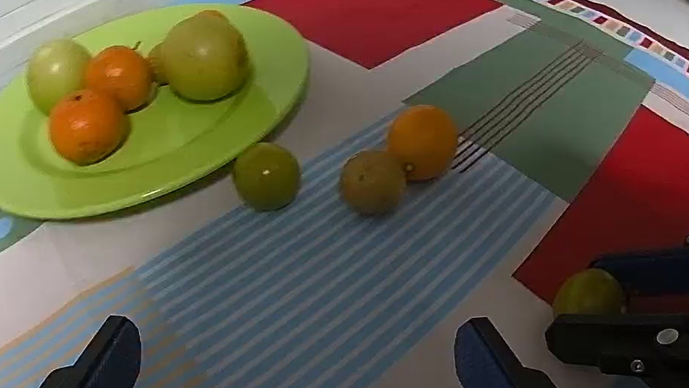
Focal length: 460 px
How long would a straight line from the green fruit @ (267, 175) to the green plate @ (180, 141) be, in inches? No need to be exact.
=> 3 in
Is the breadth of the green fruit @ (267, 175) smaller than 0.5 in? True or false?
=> false
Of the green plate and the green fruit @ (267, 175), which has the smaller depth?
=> the green fruit
